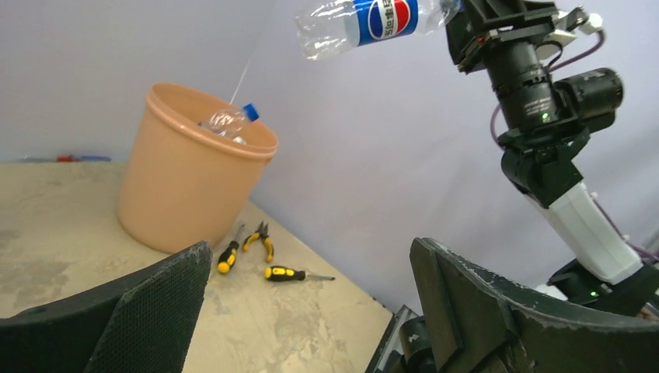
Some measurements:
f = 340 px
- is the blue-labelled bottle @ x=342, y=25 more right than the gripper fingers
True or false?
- true
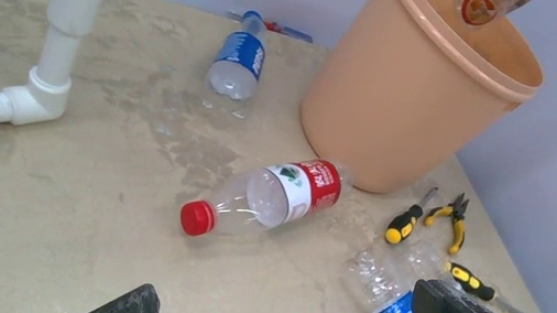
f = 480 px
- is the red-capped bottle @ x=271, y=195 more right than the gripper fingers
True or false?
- false
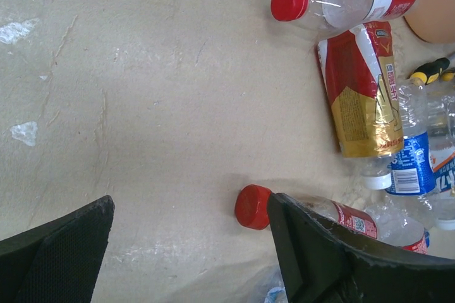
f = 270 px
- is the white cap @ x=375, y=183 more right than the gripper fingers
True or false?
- true
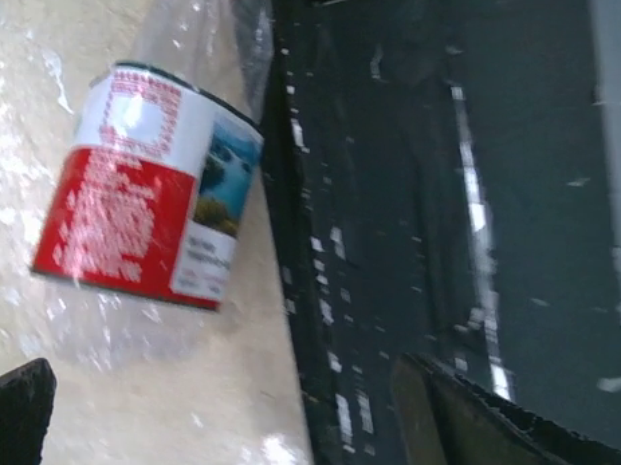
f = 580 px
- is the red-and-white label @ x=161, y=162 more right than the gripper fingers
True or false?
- false
